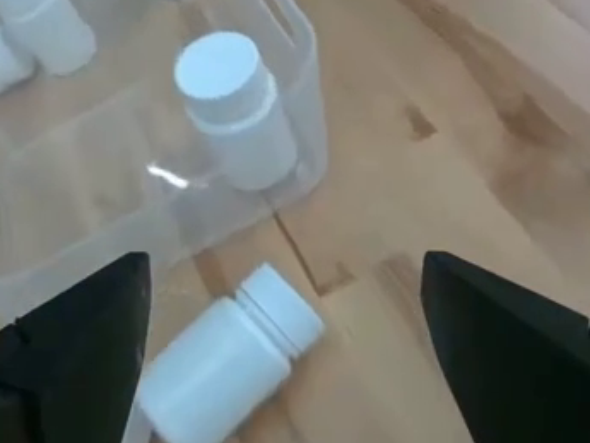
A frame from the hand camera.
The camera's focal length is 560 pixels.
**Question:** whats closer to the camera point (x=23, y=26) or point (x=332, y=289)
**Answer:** point (x=332, y=289)

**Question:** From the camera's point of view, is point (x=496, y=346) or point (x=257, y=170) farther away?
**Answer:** point (x=257, y=170)

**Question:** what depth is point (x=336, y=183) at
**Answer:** 27.0 cm

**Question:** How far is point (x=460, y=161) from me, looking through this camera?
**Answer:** 26.1 cm

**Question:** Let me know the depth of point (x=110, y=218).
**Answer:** 29.0 cm

